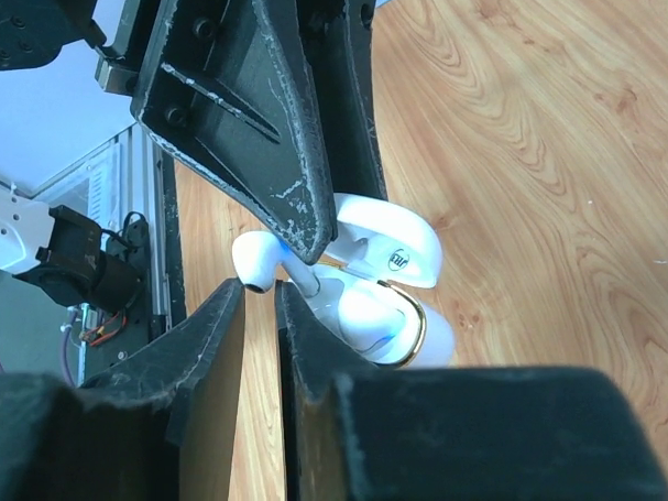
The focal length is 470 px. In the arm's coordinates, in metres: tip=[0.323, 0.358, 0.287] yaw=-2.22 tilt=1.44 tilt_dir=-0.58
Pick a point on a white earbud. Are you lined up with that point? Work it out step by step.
White earbud: pixel (260, 252)
Spot straight below the gripper: (441, 422)
Gap right in the image ≈ 0.008 m (measured in the arm's xy plane; from this camera angle, the point appears left of the landing spot)
Gap up in the image ≈ 0.004 m
Image right, in the arm's axes = (cos(yaw), sin(yaw)) = (cos(-2.22), sin(-2.22)) = (-0.605, -0.797)
Image up, in the arm's axes = (-sin(yaw), cos(yaw)) = (0.797, -0.605)
Move = gap right · image right + gap up · image up = 0.008 · (-0.605, -0.797) + 0.004 · (0.797, -0.605) = (-0.002, -0.009) m
Goal = tip + move = (0.323, 0.358) + (-0.002, -0.009) = (0.321, 0.349) m
Distance to move = √((-0.002)² + (-0.009)²) = 0.009 m
Lined up (within 0.02 m)? 0.009 < 0.02, so yes
